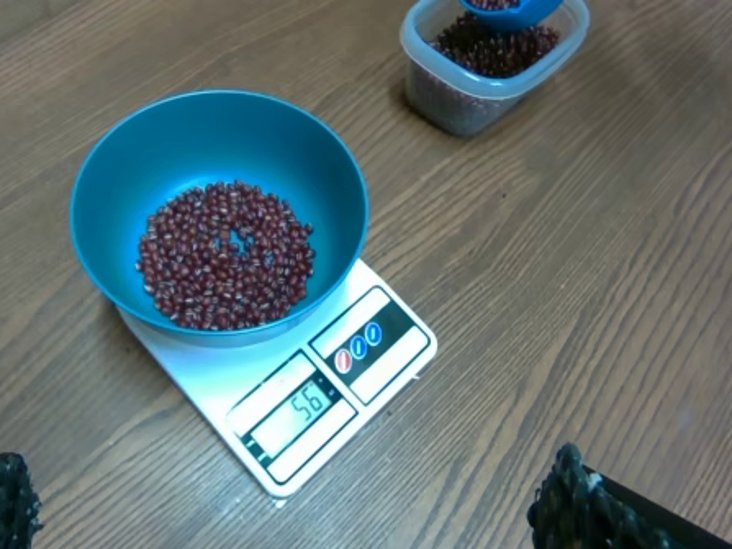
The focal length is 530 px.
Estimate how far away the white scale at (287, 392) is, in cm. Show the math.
Actual size ≈ 15.2 cm
Opposite edges: (200, 411), (365, 264)
Size in pixels = √((365 - 200)² + (411 - 264)²) = 221 px
Depth = focal length · actual size / size in pixels = 530 · 15.2 / 221 = 36.5 cm
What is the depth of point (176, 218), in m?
0.353
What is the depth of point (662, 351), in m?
0.387
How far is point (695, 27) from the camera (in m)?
0.560
